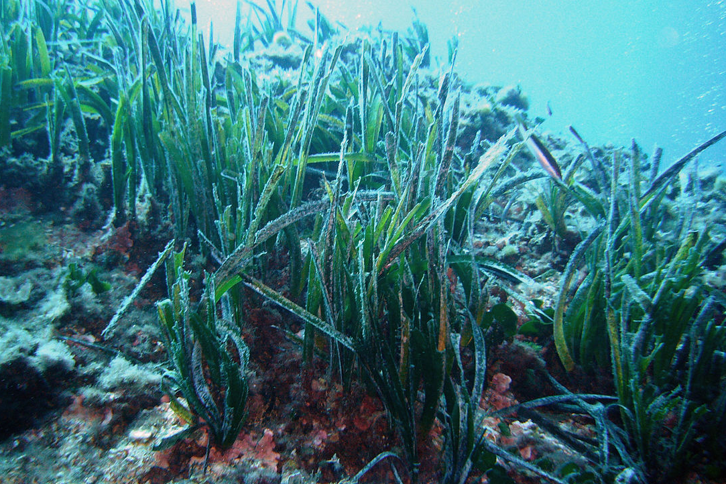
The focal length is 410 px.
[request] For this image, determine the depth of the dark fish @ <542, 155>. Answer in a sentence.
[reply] From the viewpoint of this photo, the dark fish @ <542, 155> is 66.8 cm away.
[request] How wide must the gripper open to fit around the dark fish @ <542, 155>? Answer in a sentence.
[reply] The dark fish @ <542, 155> measures 2.4 cm across.
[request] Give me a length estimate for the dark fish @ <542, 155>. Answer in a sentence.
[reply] The span of the dark fish @ <542, 155> along its longest direction is 11.0 cm.
